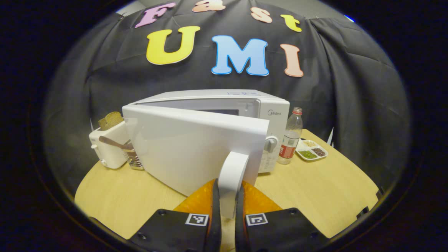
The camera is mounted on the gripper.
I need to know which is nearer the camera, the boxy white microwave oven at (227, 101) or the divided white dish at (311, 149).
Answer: The boxy white microwave oven.
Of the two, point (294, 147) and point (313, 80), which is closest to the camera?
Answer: Point (294, 147).
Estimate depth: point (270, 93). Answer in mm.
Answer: 725 millimeters.
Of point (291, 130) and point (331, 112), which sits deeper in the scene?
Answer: Point (331, 112).
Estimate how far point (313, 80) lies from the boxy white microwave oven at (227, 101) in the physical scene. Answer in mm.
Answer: 873 millimeters.
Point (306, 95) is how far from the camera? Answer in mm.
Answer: 731 millimeters.
